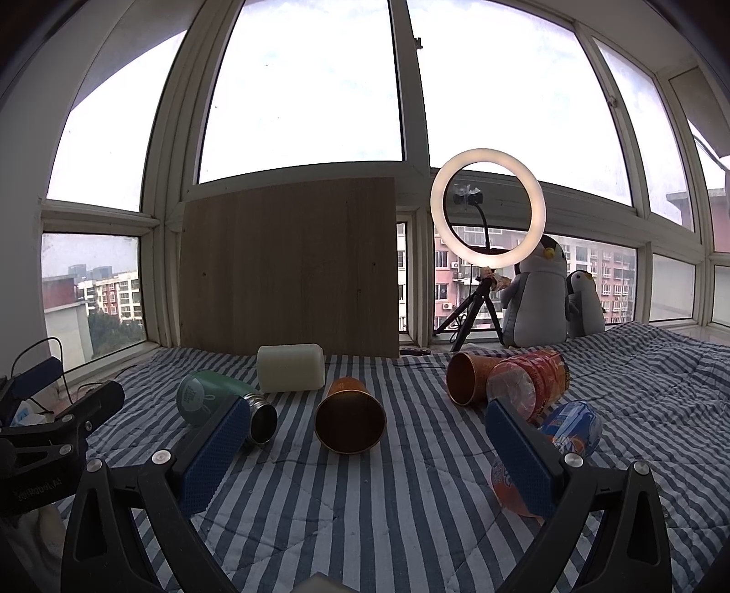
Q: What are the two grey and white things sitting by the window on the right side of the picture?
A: Penguin plush toys
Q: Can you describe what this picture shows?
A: Several cups and other containers lie on their sides on a striped cloth in front of large windows, with a glowing ring light, penguin toys and a wooden board behind them and gripper jaws in front.
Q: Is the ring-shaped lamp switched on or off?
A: Switched on
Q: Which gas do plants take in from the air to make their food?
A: Carbon dioxide
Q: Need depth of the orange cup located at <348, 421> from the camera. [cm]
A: approx. 29.2 cm
